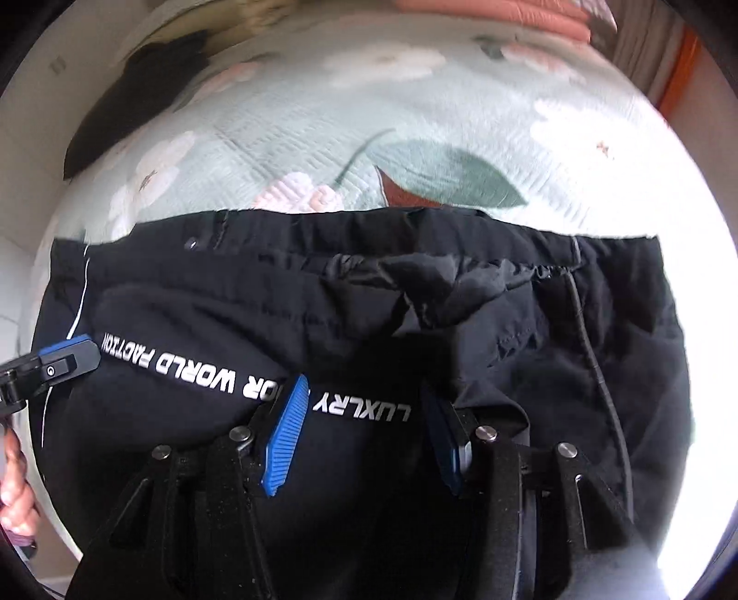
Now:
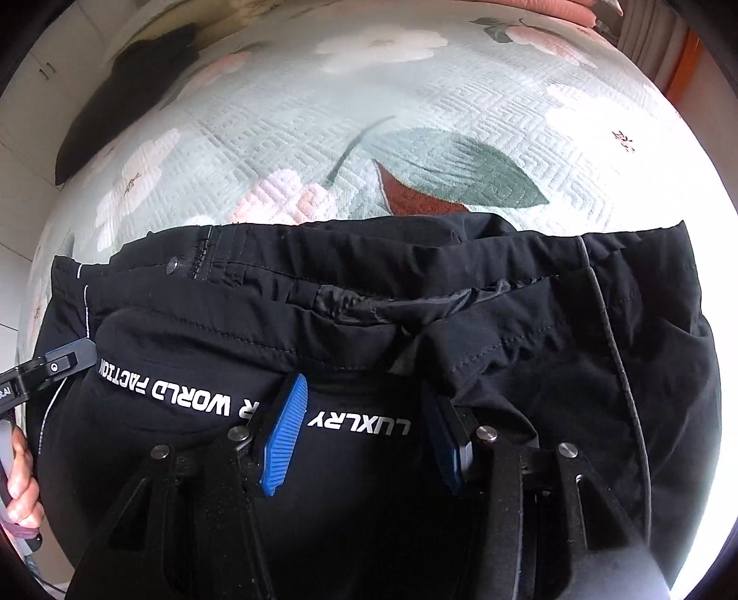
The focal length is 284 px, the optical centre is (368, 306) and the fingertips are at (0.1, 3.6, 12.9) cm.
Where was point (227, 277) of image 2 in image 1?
[242, 253]
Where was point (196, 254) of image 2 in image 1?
[213, 234]
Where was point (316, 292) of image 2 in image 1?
[326, 263]
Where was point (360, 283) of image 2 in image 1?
[366, 251]
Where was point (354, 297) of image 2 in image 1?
[360, 260]
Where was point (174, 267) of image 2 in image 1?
[191, 246]
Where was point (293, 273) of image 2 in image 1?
[304, 250]
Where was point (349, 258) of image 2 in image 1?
[356, 232]
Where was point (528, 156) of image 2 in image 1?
[511, 165]
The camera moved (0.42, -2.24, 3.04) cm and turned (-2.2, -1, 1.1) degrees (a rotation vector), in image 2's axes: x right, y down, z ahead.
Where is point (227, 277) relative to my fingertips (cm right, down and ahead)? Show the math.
Match in image 1: (242, 253)
Lens distortion: small
Without the rotation = (242, 253) rotated by (2.2, 1, -1.1) degrees = (246, 244)
Disparity in y = 244 - 277 = -33 px
Pixels from centre = 244 - 306 = -62 px
Depth = (focal length * move down - pixels from centre * move ahead) / disparity = (284 * (-2.24) - (-62) * 3.04) / (-33) = (-636.16 - (-188.48)) / (-33) = -447.68 / (-33) = 13.6 cm
Right of the camera ~ -7.4 cm
Down from the camera ~ -1.5 cm
Offset = (right, down, depth) - fingertips = (-7.4, -1.5, 13.6) - (0.1, 3.6, 12.9) = (-7.5, -5.1, 0.7) cm
Would the fingertips close on that exact spot? no
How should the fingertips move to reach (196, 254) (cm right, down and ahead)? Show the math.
Match in image 1: (213, 234)
Lens distortion: too large to triangulate
Estimated depth ~ 14.5 cm
Right of the camera ~ -10.3 cm
Down from the camera ~ -3.1 cm
Offset = (right, down, depth) - fingertips = (-10.3, -3.1, 14.5) - (0.1, 3.6, 12.9) = (-10.4, -6.7, 1.6) cm
Would the fingertips close on that exact spot? no
